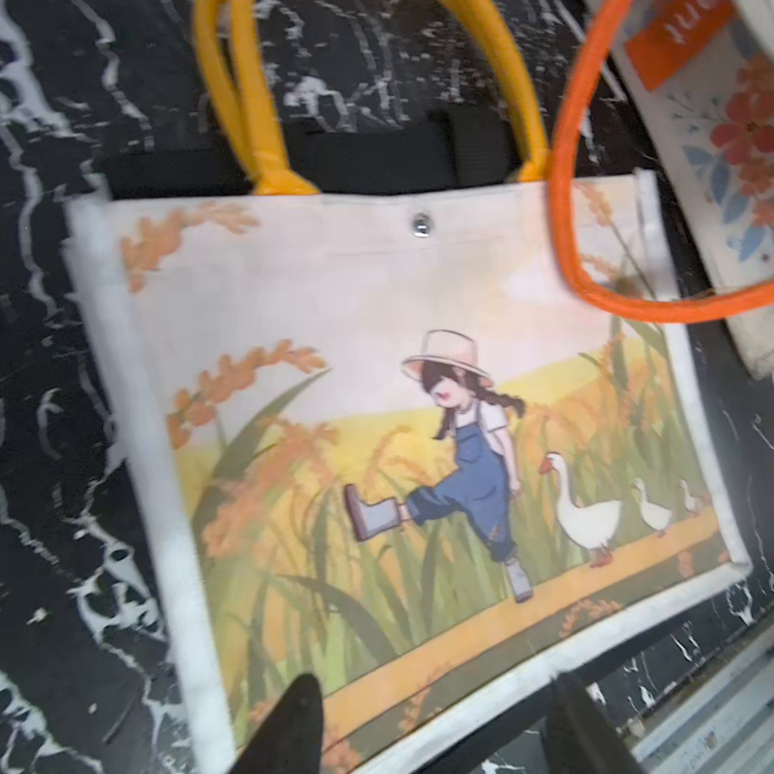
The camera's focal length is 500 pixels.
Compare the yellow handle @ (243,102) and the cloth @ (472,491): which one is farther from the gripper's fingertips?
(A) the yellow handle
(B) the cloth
A
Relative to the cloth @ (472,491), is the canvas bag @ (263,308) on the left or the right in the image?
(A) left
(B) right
A
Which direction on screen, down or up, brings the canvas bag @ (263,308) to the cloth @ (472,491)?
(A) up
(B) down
B
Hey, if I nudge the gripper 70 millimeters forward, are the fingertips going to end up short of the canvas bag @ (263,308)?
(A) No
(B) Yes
B
